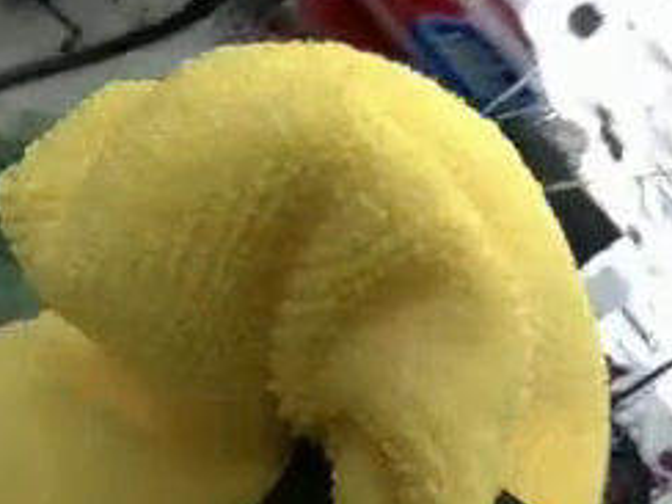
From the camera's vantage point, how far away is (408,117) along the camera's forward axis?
0.291ft

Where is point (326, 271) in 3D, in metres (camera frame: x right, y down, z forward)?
(-0.001, 0.002, 0.083)

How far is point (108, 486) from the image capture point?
0.294ft

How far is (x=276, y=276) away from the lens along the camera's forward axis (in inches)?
3.37

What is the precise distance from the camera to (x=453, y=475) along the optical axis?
2.99 inches

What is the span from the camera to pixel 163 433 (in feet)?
0.298

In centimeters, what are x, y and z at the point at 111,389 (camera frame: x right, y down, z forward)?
(-2.4, 1.5, 9.2)

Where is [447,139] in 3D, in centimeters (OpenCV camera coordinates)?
(1.1, -1.1, 9.0)

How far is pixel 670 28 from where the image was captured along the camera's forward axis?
4.499m

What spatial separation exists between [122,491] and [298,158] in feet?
0.127

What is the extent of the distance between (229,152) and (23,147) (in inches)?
21.79

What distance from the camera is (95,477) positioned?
0.295 feet

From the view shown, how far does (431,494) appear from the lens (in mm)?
75

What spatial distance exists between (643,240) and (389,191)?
180.34 inches

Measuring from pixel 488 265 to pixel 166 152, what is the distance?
0.032m

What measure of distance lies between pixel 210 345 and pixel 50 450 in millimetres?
22

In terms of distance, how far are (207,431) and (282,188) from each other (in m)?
0.027

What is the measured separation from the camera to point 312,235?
0.274ft
